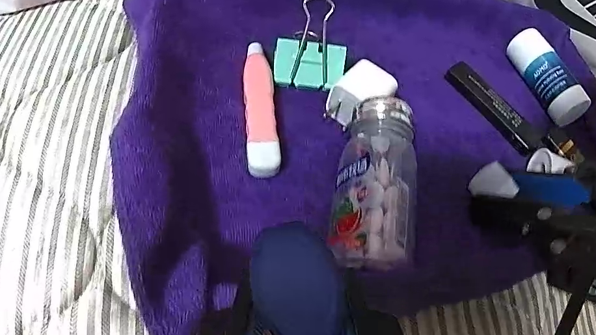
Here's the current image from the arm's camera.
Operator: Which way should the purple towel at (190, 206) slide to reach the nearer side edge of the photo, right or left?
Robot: Left.
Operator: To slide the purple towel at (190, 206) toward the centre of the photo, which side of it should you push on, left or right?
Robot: Left.
